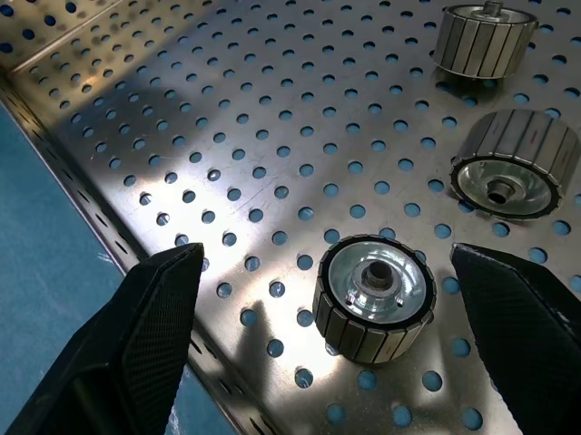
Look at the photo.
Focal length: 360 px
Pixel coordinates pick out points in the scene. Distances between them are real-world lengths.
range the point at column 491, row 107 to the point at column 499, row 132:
4 centimetres.
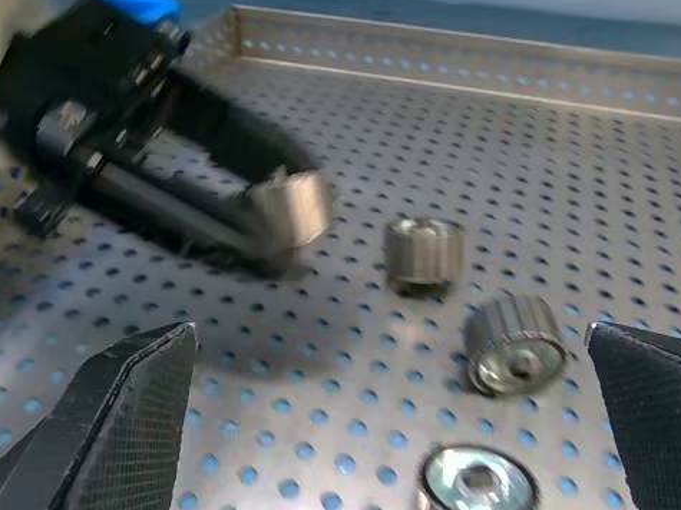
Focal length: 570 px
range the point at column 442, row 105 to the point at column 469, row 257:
17 centimetres.
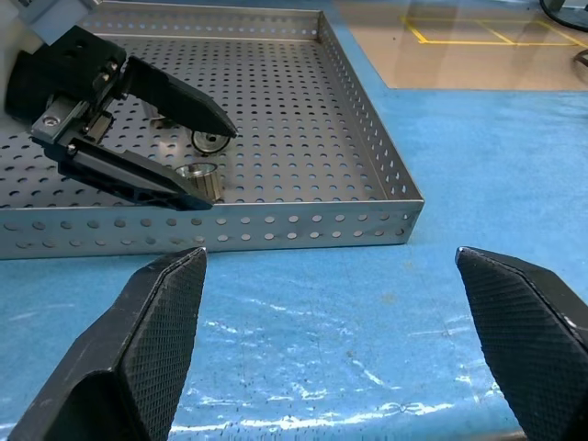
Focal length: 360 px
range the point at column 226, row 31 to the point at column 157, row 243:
32 centimetres.
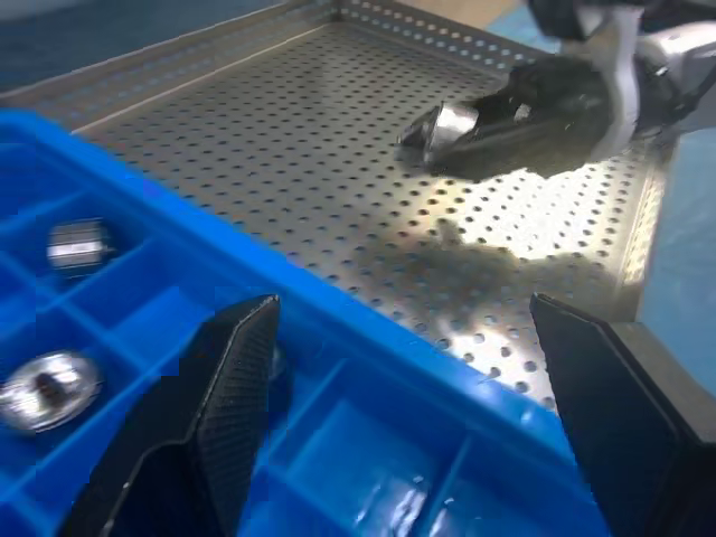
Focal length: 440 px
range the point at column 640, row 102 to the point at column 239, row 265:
22 centimetres.
